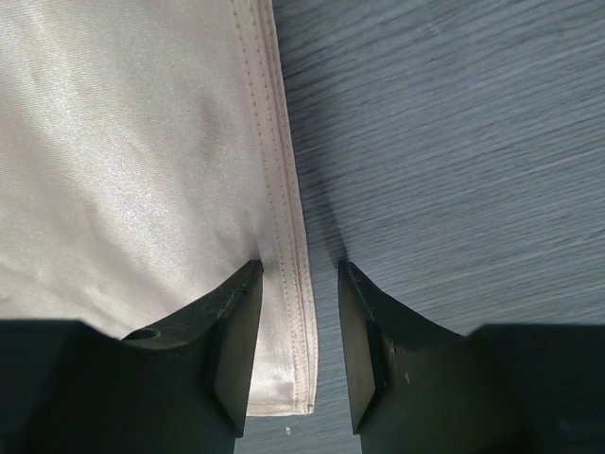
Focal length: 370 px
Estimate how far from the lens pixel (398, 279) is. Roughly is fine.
Its depth is about 16 centimetres.
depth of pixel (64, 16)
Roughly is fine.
About 10 centimetres from the camera.
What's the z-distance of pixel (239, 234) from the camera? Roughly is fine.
Maybe 14 centimetres.
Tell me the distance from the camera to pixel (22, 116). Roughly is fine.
It's about 12 centimetres away.
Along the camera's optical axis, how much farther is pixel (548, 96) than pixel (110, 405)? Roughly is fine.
Something like 8 centimetres.
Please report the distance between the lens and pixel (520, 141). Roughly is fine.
13 centimetres, roughly.
